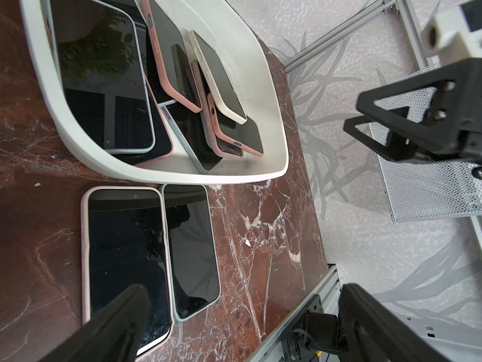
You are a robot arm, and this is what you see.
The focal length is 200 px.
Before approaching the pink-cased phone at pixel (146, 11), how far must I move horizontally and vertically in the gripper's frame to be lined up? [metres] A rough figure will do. 0.12 metres left, 0.15 metres up
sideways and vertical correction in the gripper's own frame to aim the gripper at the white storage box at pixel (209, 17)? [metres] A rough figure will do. 0.06 metres left, 0.16 metres up
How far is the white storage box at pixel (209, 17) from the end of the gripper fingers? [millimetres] 401 millimetres
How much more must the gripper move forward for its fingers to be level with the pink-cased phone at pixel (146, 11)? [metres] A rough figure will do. 0.26 metres
